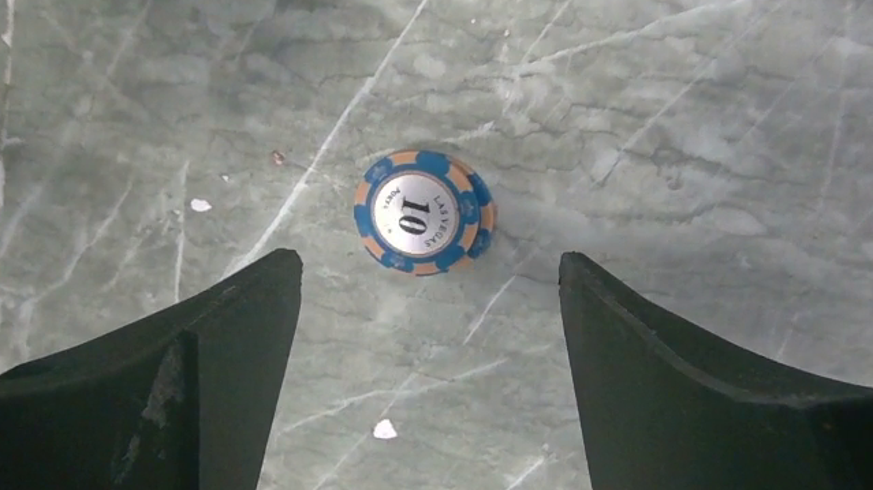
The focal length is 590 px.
Measured from the camera, the chip at <416, 199> is 185mm away.
The true width of the chip at <416, 199> is 41mm.
